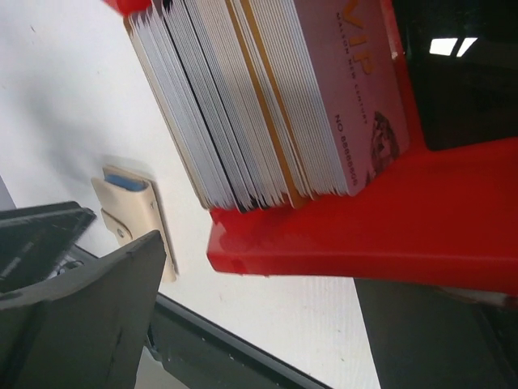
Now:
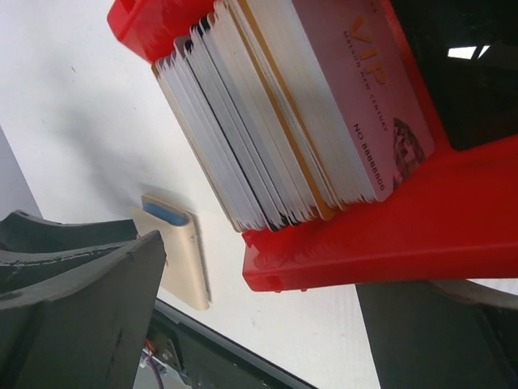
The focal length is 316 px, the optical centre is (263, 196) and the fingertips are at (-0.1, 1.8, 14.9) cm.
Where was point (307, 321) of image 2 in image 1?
[272, 294]
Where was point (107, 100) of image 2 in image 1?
[69, 65]
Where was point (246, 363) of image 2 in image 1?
[214, 338]
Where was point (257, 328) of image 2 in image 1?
[225, 303]
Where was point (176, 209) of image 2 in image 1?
[136, 177]
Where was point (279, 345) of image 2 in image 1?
[245, 319]
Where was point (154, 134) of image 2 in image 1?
[116, 101]
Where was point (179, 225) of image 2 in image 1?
[137, 191]
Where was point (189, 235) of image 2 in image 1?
[149, 201]
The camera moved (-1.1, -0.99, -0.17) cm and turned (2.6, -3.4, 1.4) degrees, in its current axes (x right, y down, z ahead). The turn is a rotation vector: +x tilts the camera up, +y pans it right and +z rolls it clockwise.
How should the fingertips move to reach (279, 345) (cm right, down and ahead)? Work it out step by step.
Same point in image 1: (245, 319)
Lens distortion: small
Corrected for the turn = (245, 319) rotated by (-2.6, 3.4, -1.4) degrees = (267, 336)
Disparity in x = 267 - 279 = -12 px
Pixels from centre = 267 - 263 = 4 px
Depth = (focal length * move right - pixels from centre * move ahead) / disparity = (316 * (-1.1) - 4 * (-0.17)) / (-12) = (-347.6 - (-0.68)) / (-12) = -346.92 / (-12) = 28.9 cm
Right of the camera = (x - centre x) * depth / focal length = (279 - 263) * 28.9 / 316 = 1.5 cm
Down from the camera = (y - centre y) * depth / focal length = (345 - 196) * 28.9 / 316 = 13.6 cm
From the fingertips = (right, down, depth) - fingertips = (1.5, 13.6, 28.9) - (-0.1, 1.8, 14.9) = (1.6, 11.8, 14.0) cm
Between the fingers? no
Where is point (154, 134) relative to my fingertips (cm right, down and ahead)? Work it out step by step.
Same point in image 1: (116, 101)
Lens distortion: small, but the point shifts too little to triangulate reliably
Depth: about 25.9 cm
Right of the camera = (x - centre x) * depth / focal length = (154 - 263) * 25.9 / 316 = -8.9 cm
Down from the camera = (y - centre y) * depth / focal length = (134 - 196) * 25.9 / 316 = -5.1 cm
From the fingertips = (right, down, depth) - fingertips = (-8.9, -5.1, 25.9) - (-0.1, 1.8, 14.9) = (-8.8, -6.9, 11.0) cm
Between the fingers? no
